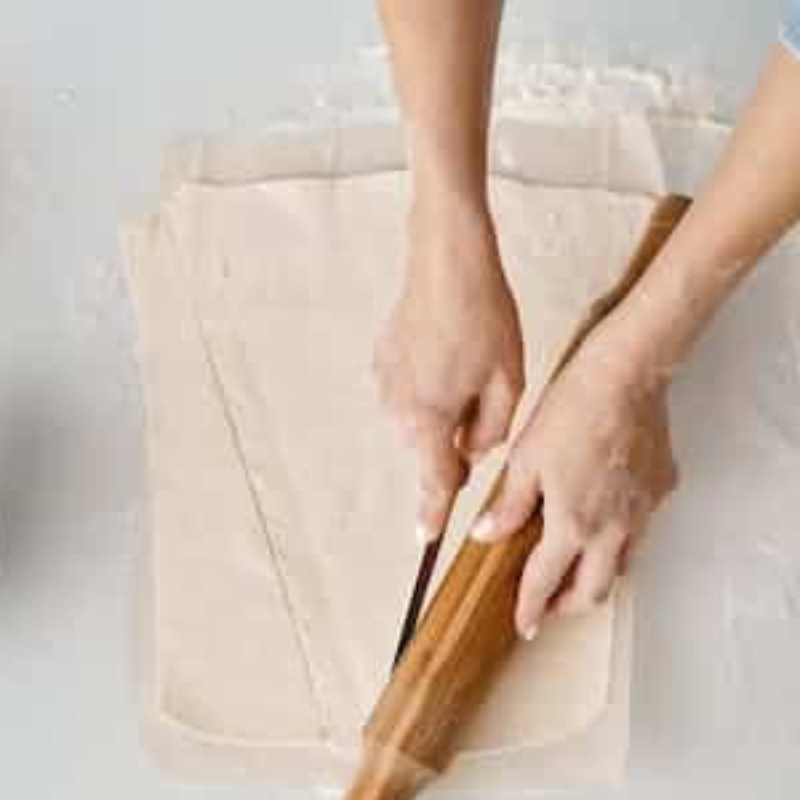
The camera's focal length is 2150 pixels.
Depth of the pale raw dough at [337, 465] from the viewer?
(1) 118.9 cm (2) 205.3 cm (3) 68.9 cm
1
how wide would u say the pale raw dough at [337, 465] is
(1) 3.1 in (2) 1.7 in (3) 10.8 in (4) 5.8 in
3
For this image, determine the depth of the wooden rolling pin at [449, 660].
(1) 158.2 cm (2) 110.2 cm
2
